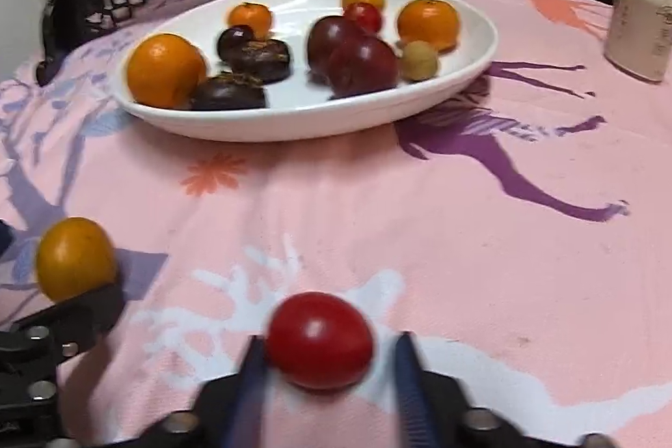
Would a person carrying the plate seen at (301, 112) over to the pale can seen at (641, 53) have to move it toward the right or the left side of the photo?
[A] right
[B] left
[A]
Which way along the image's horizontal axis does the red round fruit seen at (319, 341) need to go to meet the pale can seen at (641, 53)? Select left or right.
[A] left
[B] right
[B]
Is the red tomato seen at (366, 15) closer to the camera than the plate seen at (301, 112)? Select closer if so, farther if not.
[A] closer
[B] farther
[B]
